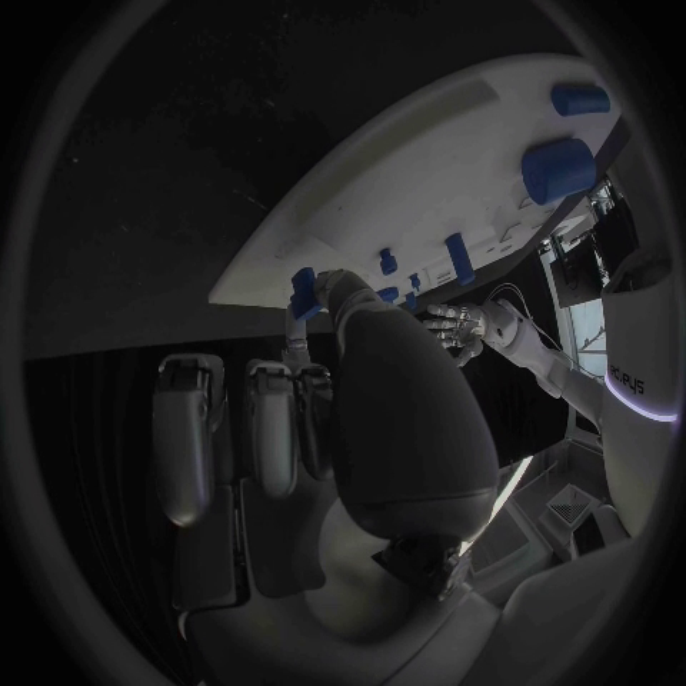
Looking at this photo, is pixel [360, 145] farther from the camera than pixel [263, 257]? No
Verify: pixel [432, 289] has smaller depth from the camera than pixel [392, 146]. No
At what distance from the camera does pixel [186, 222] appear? 7.8 cm
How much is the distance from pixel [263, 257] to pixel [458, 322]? 45.7 cm
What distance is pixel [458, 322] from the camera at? 42.2 cm
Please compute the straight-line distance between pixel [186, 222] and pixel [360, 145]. 9.7 cm
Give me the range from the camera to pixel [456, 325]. 42.4 cm
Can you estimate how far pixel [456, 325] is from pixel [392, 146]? 45.1 cm
